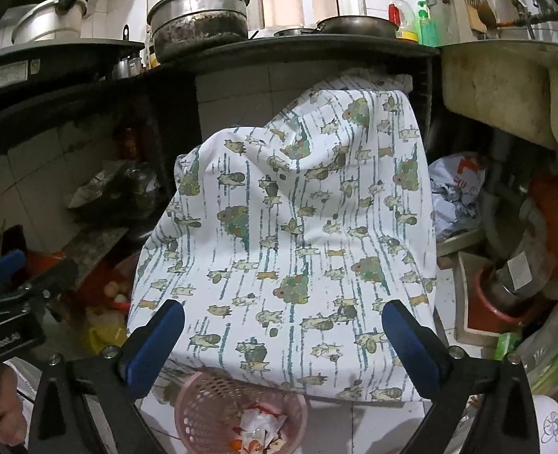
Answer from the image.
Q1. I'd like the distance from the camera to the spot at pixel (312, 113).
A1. about 0.464 m

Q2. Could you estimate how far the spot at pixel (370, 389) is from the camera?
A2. about 0.290 m

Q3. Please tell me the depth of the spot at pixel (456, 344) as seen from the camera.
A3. about 0.410 m

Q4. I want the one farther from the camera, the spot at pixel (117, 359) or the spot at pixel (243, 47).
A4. the spot at pixel (243, 47)

